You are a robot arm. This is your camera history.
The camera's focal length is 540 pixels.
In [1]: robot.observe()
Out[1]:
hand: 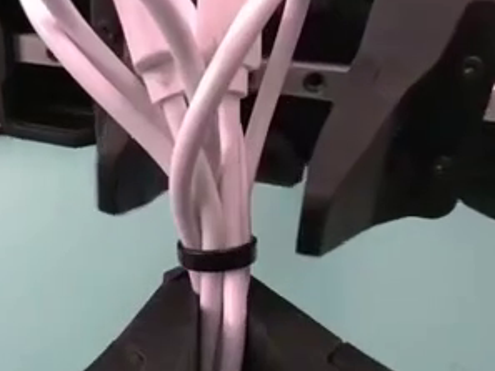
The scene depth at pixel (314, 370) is 6.8 centimeters.
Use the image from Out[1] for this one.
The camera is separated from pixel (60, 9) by 8.8 centimeters.
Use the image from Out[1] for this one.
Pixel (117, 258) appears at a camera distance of 48.8 centimeters.
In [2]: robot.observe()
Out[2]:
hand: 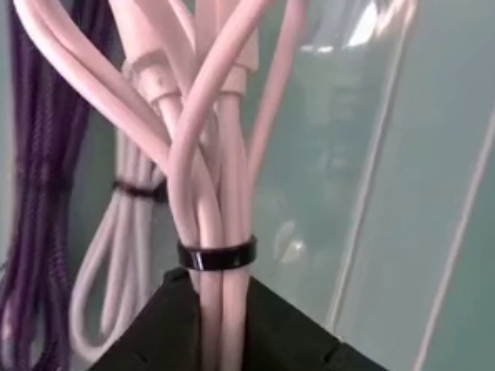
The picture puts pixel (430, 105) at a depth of 18.1 centimeters.
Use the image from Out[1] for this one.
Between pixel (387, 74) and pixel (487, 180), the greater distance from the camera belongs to pixel (487, 180).
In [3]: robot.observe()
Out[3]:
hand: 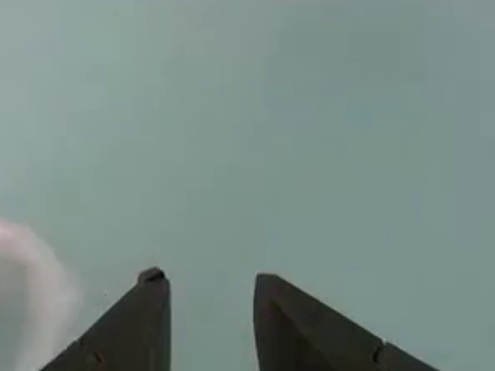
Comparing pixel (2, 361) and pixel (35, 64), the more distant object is pixel (35, 64).
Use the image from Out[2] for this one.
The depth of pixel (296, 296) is 19.8 centimeters.
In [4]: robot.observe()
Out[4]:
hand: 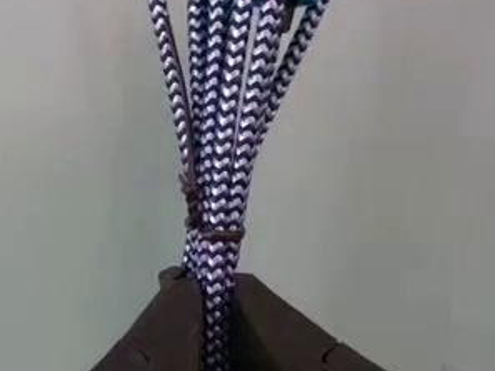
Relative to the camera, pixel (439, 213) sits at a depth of 21.8 centimeters.
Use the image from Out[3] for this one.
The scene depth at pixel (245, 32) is 37.2 centimeters.
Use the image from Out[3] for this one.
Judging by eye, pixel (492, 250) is 32.9 centimeters from the camera.
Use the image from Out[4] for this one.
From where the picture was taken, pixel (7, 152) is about 15.6 centimeters away.
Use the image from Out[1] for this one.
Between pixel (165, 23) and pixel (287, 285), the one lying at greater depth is pixel (287, 285).
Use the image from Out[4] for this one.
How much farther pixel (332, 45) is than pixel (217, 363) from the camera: 10.8 centimeters.
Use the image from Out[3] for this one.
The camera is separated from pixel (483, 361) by 31.4 centimeters.
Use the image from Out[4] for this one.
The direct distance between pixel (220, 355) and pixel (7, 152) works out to 10.1 centimeters.
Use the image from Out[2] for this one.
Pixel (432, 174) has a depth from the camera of 18.8 centimeters.
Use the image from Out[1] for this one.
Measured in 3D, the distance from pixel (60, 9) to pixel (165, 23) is 1.8 centimeters.
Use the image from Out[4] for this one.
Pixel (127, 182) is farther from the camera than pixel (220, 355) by 7.8 centimeters.
